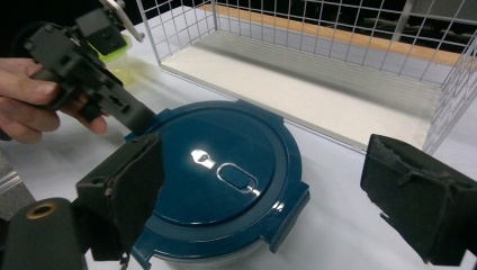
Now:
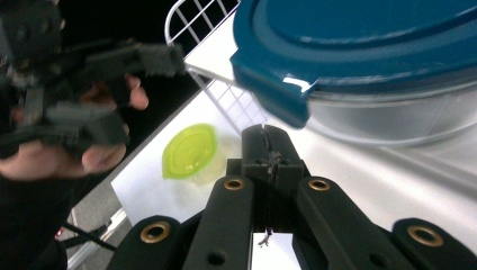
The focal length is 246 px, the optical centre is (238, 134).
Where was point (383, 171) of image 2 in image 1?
[276, 77]
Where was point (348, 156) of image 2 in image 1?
[251, 69]
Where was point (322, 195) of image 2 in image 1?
on the gripper
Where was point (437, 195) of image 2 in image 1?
[312, 88]
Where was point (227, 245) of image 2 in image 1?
on the gripper
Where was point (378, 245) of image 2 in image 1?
on the gripper
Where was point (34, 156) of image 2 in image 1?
out of view
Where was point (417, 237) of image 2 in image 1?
on the gripper
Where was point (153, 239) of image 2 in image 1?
on the gripper
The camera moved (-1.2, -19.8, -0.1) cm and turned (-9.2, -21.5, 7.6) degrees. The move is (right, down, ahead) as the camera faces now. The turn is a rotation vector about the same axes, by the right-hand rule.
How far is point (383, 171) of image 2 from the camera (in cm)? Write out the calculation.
Match in image 1: (276, 77)
Lens distortion: small
Without the rotation = (276, 77) rotated by (9.2, 21.5, -7.6) degrees = (374, 9)
Shift in y = 9 - 171 = -162 px
Pixels from centre = 9 - 134 = -125 px
Depth = (focal length * move down - pixels from centre * move ahead) / shift = (246 * (-19.8) - (-125) * (-0.1)) / (-162) = (-4870.8 - 12.5) / (-162) = -4883.3 / (-162) = 30.1 cm
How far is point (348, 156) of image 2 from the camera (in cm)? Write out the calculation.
Match in image 1: (251, 69)
Lens distortion: small
Without the rotation = (251, 69) rotated by (9.2, 21.5, -7.6) degrees = (341, 8)
Shift in y = 8 - 156 = -148 px
Pixels from centre = 8 - 134 = -126 px
Depth = (focal length * move down - pixels from centre * move ahead) / shift = (246 * (-19.8) - (-126) * (-0.1)) / (-148) = (-4870.8 - 12.6) / (-148) = -4883.4 / (-148) = 33.0 cm
